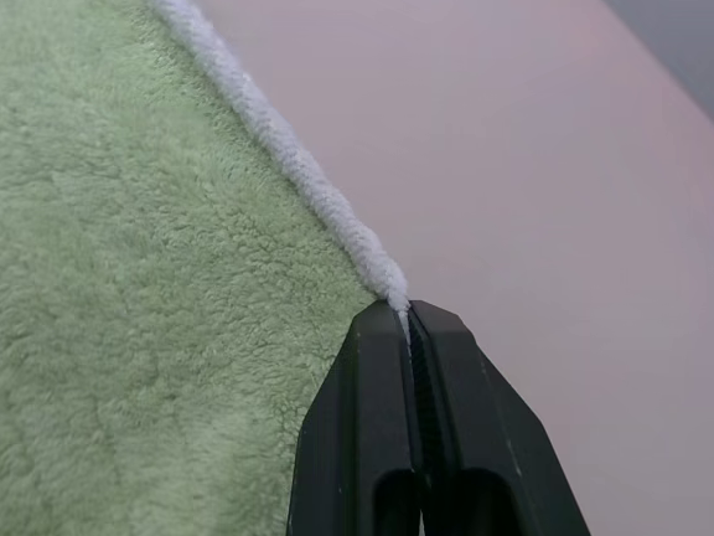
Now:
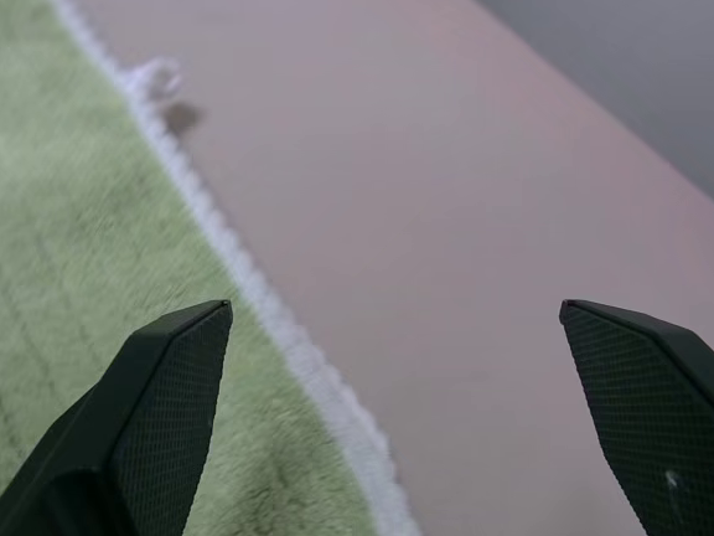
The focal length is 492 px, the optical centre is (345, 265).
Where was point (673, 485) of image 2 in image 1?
on the gripper
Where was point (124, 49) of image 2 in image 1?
out of view
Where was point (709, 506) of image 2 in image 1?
on the gripper
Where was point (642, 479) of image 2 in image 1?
on the gripper
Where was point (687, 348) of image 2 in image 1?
on the gripper
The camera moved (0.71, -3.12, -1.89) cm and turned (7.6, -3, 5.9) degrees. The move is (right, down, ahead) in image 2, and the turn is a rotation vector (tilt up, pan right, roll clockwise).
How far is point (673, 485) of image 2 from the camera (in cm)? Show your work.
Same point in image 1: it moves with the camera, so can't triangulate
Estimated depth: about 6.7 cm
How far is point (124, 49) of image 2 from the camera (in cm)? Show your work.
Same point in image 1: out of view, so can't triangulate
Estimated depth: about 22.4 cm
